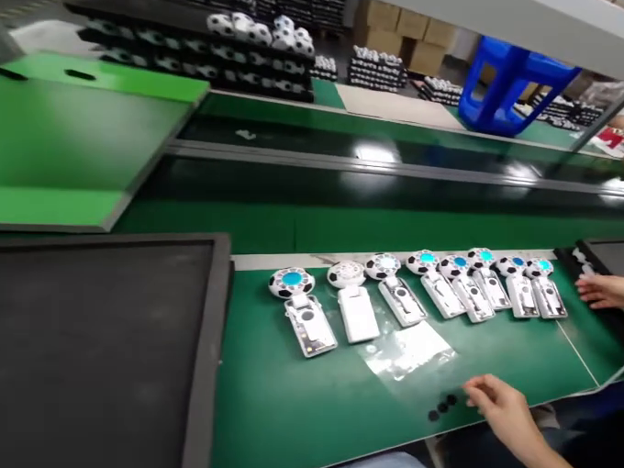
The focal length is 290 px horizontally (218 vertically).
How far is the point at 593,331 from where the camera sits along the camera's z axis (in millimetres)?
427

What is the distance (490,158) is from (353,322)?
1117 millimetres

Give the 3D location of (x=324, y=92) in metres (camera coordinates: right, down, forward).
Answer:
(0.052, -0.673, 1.111)

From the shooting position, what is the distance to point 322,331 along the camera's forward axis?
1.390 ft

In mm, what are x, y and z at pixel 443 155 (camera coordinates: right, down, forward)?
(557, -466, 1165)

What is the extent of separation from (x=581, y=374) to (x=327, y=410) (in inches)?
17.22

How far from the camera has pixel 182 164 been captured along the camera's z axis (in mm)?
788

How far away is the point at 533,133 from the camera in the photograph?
129.2cm

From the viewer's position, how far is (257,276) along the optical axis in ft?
1.760

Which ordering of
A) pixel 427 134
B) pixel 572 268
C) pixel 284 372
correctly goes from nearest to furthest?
pixel 284 372 < pixel 572 268 < pixel 427 134

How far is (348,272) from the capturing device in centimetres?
48.0

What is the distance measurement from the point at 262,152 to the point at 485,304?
2.355 ft

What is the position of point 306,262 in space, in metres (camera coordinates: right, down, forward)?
(-0.006, 0.068, 0.548)

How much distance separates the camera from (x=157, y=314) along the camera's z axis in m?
0.405

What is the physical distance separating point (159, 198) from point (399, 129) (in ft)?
2.575

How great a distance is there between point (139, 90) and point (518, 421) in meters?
1.105

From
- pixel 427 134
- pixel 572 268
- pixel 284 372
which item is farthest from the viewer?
pixel 427 134

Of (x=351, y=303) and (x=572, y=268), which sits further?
(x=572, y=268)

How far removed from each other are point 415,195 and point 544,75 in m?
0.762

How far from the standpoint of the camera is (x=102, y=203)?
2.064 feet

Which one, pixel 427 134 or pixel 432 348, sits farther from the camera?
pixel 427 134

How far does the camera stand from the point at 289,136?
1310mm

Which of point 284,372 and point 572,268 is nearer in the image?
point 284,372
